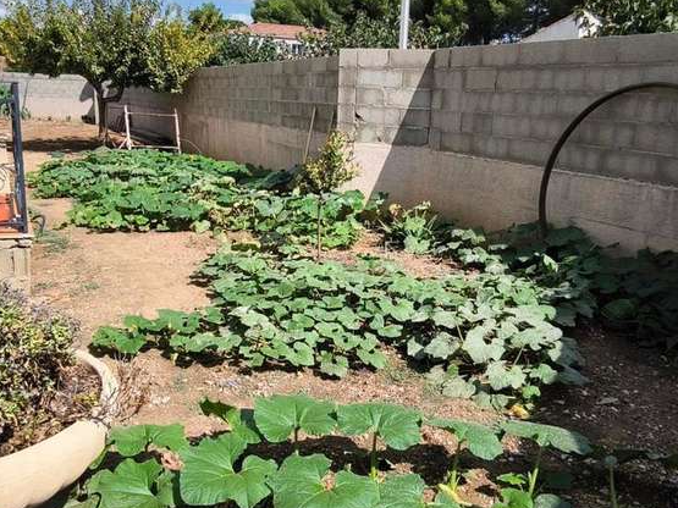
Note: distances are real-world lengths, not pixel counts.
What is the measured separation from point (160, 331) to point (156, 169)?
5.63m

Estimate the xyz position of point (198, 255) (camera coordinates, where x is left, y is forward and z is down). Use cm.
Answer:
(121, 539, 2)

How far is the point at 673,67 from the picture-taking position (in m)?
4.22

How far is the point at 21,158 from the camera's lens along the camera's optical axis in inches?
161

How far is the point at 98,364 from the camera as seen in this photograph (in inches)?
80.4

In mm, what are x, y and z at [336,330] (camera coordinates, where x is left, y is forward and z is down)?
(19, 3524, 423)

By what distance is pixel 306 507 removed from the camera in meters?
1.87

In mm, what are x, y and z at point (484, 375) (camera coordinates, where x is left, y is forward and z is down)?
(-720, 3201, 606)

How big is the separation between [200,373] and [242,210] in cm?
348

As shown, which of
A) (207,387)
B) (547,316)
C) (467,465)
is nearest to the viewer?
(467,465)

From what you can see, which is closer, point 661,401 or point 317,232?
point 661,401

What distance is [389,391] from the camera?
10.4 ft

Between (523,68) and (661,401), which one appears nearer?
(661,401)

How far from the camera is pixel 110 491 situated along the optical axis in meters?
1.97

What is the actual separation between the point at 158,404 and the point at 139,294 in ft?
5.11

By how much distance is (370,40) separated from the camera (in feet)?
49.5

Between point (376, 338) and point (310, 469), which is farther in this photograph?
point (376, 338)

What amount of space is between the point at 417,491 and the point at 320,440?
64 cm

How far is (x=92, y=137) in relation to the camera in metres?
16.2

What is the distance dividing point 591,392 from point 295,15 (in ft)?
103

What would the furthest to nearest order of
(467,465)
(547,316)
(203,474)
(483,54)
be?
(483,54), (547,316), (467,465), (203,474)

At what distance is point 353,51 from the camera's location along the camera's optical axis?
6556 mm

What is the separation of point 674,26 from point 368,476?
5330mm
